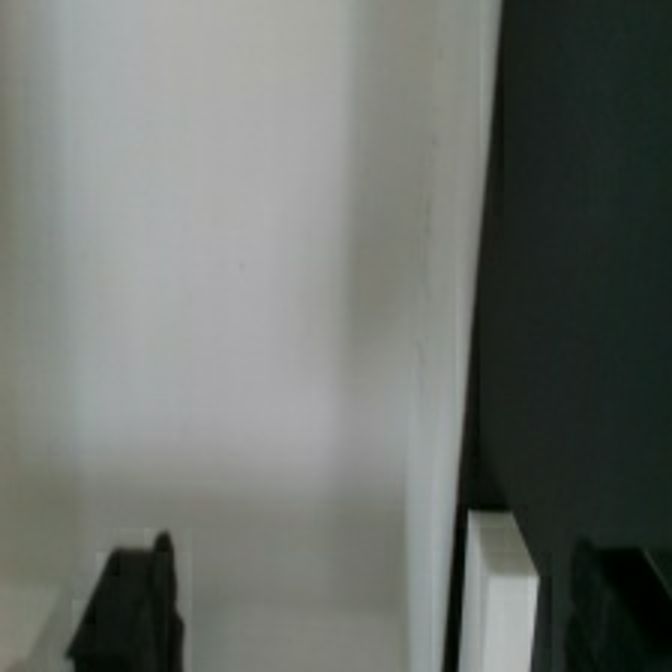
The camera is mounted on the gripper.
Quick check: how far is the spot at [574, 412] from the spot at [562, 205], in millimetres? 54 millimetres
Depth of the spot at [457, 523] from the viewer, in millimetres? 222 millimetres
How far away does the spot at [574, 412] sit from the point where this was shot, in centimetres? 21.5 centimetres
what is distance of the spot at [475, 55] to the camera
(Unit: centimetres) 18.8 centimetres
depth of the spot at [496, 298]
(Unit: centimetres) 20.5 centimetres
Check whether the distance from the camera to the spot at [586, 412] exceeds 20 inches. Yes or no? no
